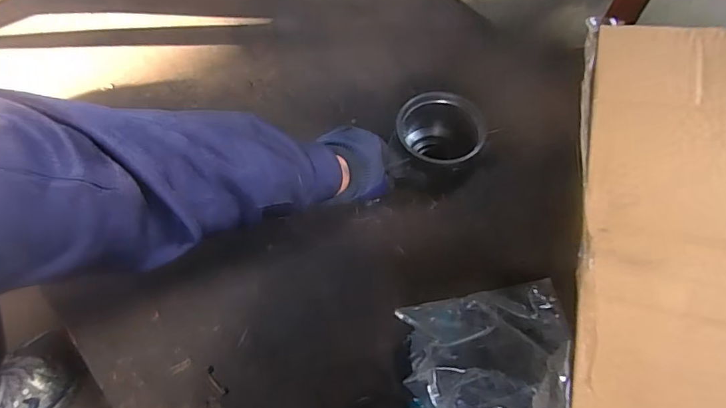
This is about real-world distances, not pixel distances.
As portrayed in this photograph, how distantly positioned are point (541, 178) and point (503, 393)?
30.6 centimetres

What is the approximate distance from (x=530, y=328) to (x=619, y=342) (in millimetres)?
255

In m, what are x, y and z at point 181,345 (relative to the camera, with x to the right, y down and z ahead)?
(-0.222, 0.172, 0.578)

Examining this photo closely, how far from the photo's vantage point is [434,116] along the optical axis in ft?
2.256

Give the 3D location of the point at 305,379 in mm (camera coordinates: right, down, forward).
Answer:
(-67, 206, 557)

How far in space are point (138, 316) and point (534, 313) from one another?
1.585 feet

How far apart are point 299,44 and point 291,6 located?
0.304 ft

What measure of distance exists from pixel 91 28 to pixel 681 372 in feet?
3.308

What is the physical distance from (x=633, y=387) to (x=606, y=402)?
0.018 meters

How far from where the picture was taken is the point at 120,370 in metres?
0.564

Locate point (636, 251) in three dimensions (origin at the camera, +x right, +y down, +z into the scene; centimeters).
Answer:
(18.0, 3.1, 31.3)

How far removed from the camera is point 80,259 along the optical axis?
272 mm

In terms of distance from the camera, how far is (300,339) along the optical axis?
0.585 meters

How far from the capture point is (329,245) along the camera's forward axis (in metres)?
0.651

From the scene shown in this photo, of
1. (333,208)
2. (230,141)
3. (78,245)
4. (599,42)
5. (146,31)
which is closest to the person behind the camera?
(78,245)

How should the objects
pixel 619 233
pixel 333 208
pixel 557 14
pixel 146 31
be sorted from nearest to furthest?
pixel 619 233, pixel 333 208, pixel 146 31, pixel 557 14

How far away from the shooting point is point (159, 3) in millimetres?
892

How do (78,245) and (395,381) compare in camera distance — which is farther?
(395,381)

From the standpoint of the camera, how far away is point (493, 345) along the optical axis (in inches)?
19.65

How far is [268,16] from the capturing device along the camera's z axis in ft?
2.877

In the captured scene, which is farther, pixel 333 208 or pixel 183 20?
pixel 183 20

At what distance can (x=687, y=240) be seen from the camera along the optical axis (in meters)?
0.312

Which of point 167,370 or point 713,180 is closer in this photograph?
point 713,180
